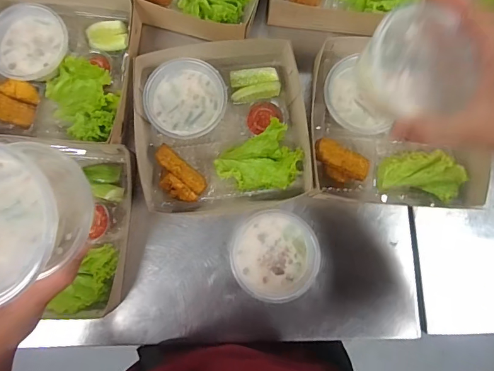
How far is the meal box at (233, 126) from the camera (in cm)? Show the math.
Endpoints: (133, 128), (308, 128)
Physical span ≈ 23.1 cm
Apparent span = 308 - 133 = 175 px
Focal length ≈ 390 px
Depth = focal length × physical span / apparent span = 390 × 23.1 / 175 = 51.5 cm
